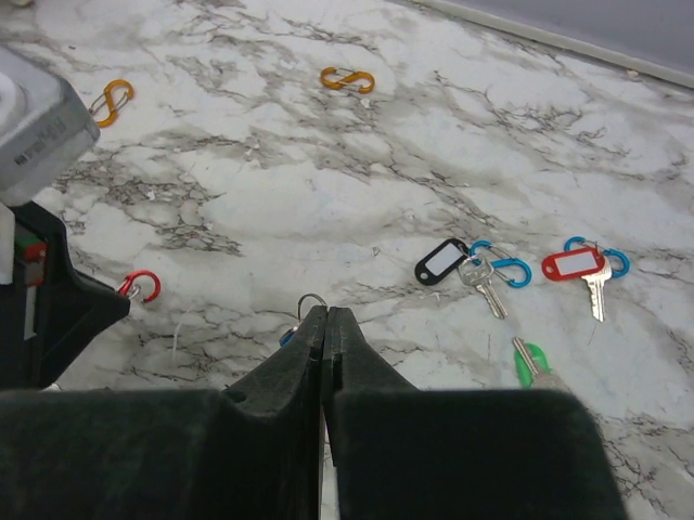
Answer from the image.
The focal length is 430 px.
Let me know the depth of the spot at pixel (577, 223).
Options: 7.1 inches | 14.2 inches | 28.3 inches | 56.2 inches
14.2 inches
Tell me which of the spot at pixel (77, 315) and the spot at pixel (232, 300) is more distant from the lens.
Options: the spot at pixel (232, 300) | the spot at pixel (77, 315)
the spot at pixel (232, 300)
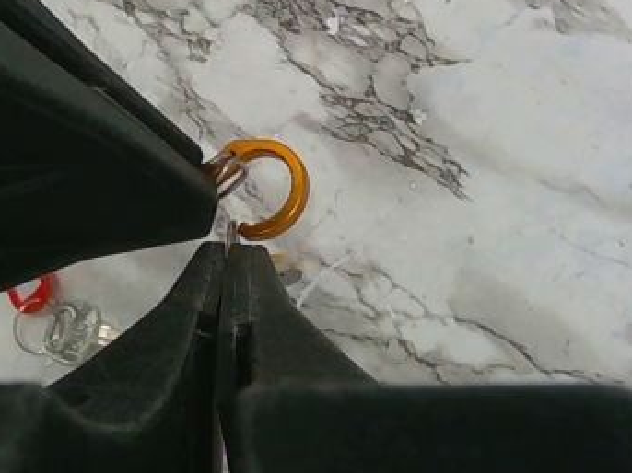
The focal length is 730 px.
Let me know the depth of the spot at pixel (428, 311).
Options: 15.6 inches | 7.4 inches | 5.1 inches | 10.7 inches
10.7 inches
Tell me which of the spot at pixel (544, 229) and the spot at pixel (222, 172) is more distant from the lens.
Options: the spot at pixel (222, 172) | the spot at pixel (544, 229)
the spot at pixel (544, 229)
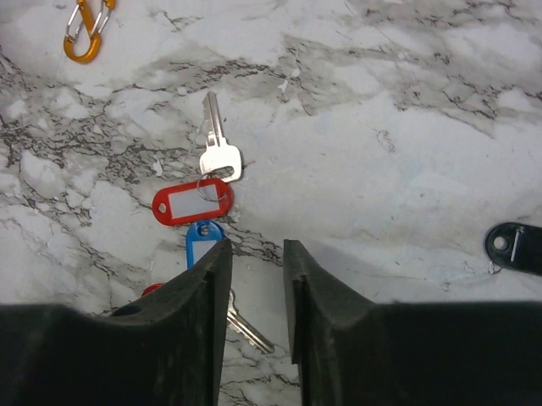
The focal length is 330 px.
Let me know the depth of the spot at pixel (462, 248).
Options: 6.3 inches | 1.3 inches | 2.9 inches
6.3 inches
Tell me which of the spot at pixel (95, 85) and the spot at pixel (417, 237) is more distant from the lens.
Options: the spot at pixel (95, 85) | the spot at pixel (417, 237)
the spot at pixel (95, 85)
